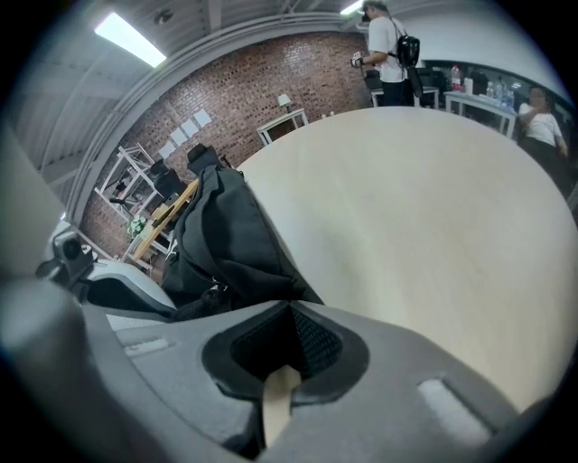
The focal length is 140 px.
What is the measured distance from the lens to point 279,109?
214.8 centimetres

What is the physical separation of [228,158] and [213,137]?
19.80 inches

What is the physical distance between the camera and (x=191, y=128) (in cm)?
177.3

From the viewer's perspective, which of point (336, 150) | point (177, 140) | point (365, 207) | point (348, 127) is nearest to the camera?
point (365, 207)

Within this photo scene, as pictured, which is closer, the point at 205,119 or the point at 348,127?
the point at 348,127

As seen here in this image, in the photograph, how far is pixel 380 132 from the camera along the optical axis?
0.259 m

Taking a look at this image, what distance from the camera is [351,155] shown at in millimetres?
235

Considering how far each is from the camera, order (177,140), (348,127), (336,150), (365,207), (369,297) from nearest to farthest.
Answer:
1. (369,297)
2. (365,207)
3. (336,150)
4. (348,127)
5. (177,140)

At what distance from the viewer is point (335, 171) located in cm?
22.2

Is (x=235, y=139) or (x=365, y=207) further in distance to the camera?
(x=235, y=139)

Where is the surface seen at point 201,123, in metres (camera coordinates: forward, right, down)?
(1.802, -1.600, -1.984)

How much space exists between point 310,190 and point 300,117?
3.146 m

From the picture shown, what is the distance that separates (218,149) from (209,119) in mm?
589

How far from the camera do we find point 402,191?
0.461 feet

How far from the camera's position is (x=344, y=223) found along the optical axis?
14.7 cm

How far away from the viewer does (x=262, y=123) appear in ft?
7.271

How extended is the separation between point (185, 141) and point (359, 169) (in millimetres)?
3084

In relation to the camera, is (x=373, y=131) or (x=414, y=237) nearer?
(x=414, y=237)

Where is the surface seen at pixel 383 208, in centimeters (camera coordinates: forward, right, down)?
(13.9, 10.7, -2.9)

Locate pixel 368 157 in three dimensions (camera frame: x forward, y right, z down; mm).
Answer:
(211, 141, -138)

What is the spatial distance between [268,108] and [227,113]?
793 millimetres

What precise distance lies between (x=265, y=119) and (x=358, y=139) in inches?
112.21

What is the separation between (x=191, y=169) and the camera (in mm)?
1801
